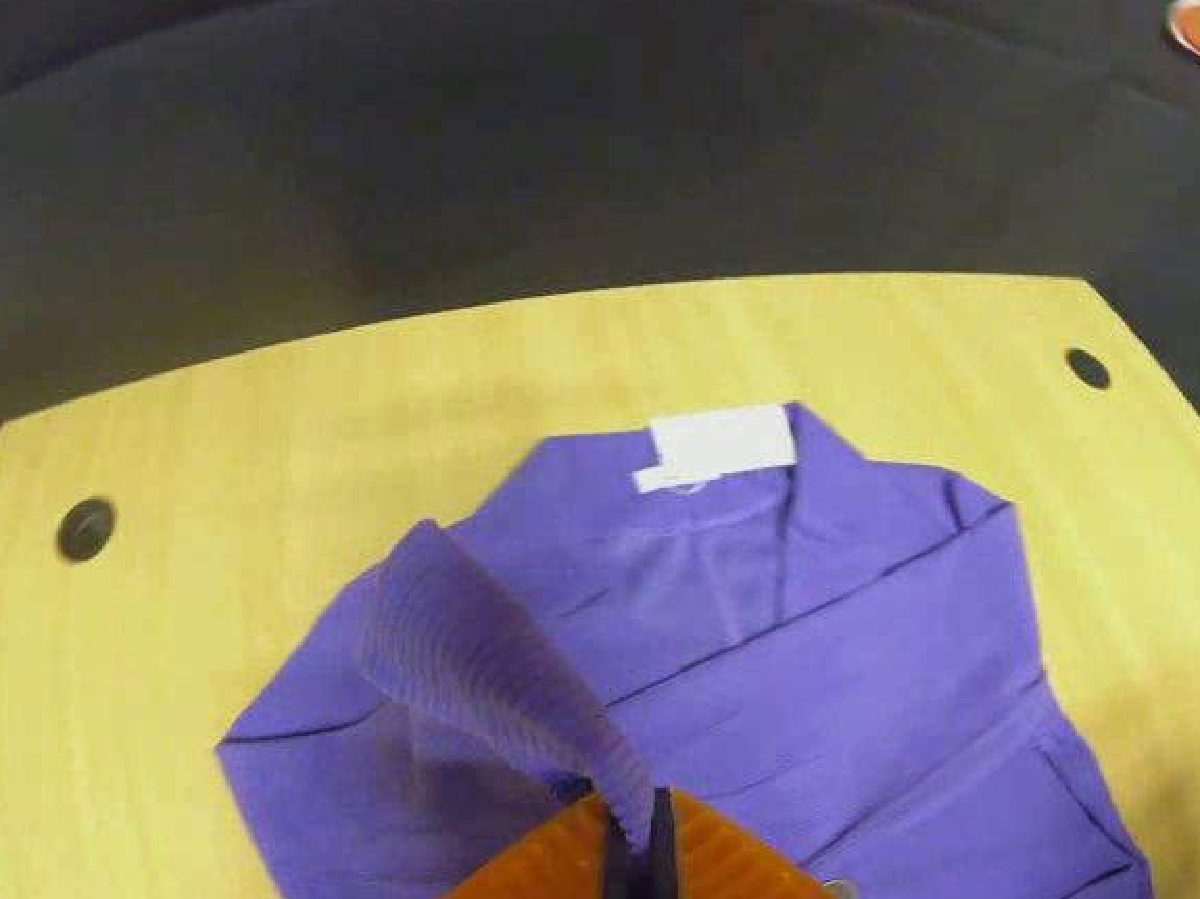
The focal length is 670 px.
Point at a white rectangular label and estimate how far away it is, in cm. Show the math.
Position in the image: (721, 445)
Edge pixels: (657, 455), (794, 438)
Apparent size = sqrt((794 - 657)**2 + (455 - 438)**2) = 138 px
Real size ~ 9.6 cm
Distance = focal length * real size / apparent size = 670 * 9.6 / 138 = 46.6 cm
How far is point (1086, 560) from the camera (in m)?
0.437
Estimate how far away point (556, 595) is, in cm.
39.1
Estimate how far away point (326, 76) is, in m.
0.222
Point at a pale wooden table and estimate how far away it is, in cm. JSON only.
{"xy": [142, 603], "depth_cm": 37.4}
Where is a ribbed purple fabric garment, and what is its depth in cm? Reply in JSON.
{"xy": [810, 666], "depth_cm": 37.4}
